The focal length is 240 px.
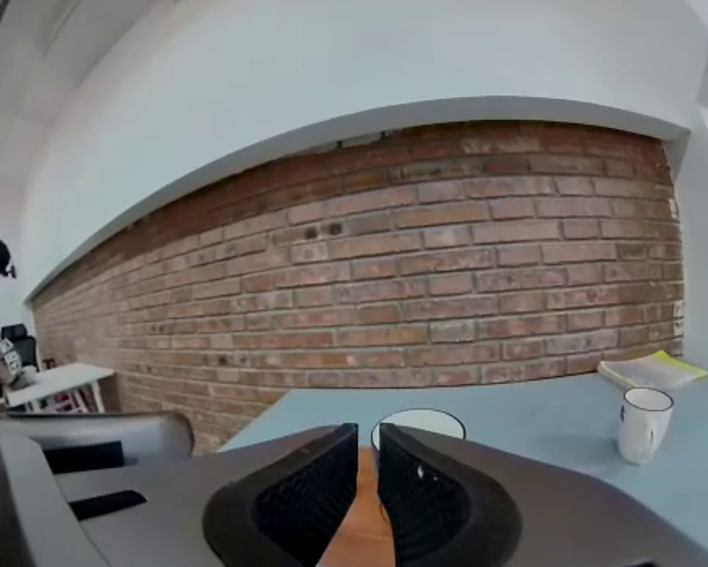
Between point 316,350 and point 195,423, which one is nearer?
point 316,350

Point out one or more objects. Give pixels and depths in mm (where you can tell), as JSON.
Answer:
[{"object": "white cup", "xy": [644, 426]}, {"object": "table", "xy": [535, 438], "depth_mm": 303}]

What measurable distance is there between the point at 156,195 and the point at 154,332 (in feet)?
1.809

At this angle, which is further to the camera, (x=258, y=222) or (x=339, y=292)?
(x=258, y=222)

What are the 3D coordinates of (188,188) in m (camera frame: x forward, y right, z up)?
(0.712, -0.540, 0.319)

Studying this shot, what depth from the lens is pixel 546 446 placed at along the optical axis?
0.275m

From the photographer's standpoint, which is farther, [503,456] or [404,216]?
[404,216]

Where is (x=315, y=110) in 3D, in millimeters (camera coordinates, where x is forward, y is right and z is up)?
(514, -92, 400)

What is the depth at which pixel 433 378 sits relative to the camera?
1.882 feet

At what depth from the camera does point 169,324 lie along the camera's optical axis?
83.1 centimetres

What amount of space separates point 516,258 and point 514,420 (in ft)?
1.204

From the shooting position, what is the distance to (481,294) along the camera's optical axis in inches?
21.52

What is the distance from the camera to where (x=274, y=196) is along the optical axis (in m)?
0.693

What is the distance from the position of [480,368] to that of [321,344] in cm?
42.1

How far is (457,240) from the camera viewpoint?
1.845ft

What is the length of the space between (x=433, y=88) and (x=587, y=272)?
56.6 cm

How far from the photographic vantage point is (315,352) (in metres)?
0.661

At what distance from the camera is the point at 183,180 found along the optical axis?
2.139 feet
